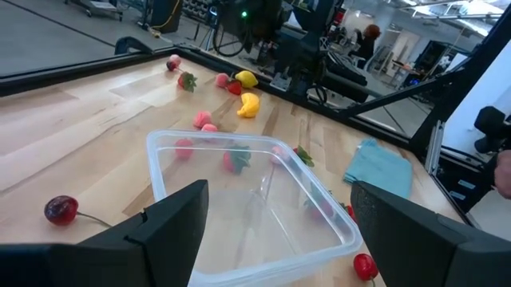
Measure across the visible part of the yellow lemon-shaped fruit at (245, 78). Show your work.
Actual size ≈ 5.1 cm
Endpoints: (239, 71), (253, 86)
Apparent size = √((253 - 239)² + (86 - 71)²) = 21 px
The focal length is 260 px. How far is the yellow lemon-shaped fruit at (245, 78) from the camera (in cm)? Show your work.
Distance from the camera = focal length × actual size / apparent size = 260 × 5.1 / 21 = 63.1 cm
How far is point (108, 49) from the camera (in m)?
2.577
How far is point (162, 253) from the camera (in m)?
0.066
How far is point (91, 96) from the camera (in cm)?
42.0
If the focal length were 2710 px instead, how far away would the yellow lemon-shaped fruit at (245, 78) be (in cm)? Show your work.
Distance from the camera = focal length × actual size / apparent size = 2710 × 5.1 / 21 = 658.1 cm
